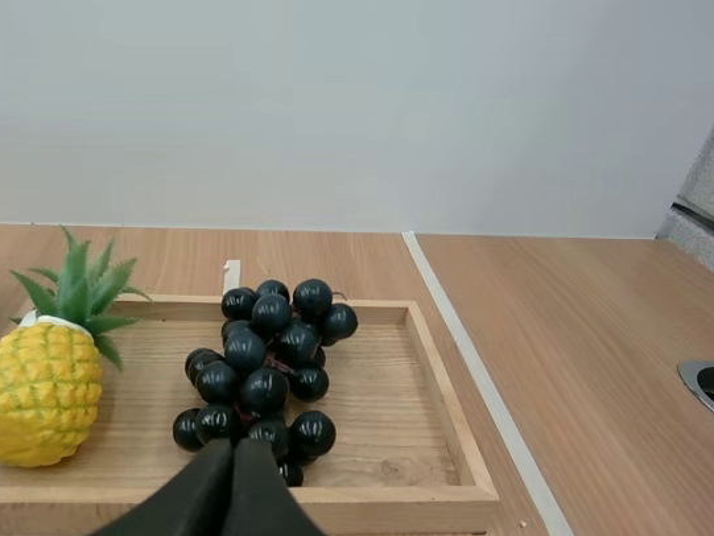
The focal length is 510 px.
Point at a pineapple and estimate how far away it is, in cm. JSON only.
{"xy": [33, 390], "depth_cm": 21.5}
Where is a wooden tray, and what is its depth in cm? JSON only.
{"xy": [403, 471], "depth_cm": 25.6}
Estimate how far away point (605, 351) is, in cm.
36.0
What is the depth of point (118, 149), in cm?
43.2
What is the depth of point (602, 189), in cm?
48.1
